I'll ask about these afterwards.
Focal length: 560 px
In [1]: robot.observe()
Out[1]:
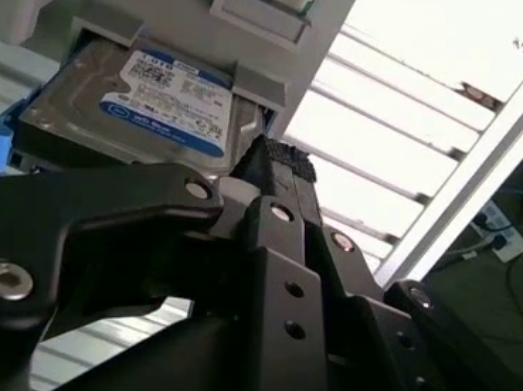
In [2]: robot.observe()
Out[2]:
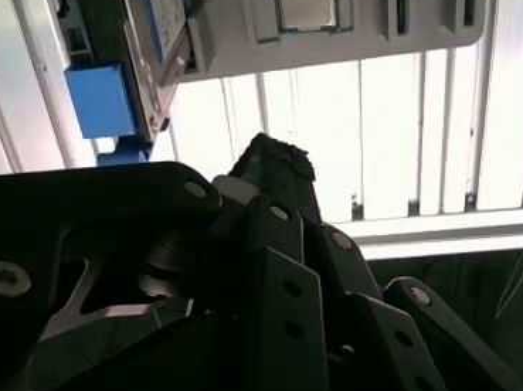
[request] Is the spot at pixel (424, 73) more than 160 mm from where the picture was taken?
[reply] yes
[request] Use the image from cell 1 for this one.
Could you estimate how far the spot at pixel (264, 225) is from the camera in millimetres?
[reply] 116 mm
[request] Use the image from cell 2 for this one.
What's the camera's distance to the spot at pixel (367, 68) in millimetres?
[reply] 356 mm
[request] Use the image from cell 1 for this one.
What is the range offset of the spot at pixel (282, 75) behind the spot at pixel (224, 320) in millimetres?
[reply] 257 mm
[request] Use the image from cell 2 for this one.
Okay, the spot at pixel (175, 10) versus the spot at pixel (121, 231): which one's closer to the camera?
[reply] the spot at pixel (121, 231)
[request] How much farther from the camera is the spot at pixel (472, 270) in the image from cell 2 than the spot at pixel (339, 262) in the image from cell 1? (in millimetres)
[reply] 1337 mm
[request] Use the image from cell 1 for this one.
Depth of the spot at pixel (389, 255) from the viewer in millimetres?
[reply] 432 mm
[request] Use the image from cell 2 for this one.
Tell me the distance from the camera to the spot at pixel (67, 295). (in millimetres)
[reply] 93 mm
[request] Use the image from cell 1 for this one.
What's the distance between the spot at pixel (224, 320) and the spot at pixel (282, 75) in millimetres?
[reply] 275 mm
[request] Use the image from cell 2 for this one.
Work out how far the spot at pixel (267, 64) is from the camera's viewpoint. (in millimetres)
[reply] 346 mm
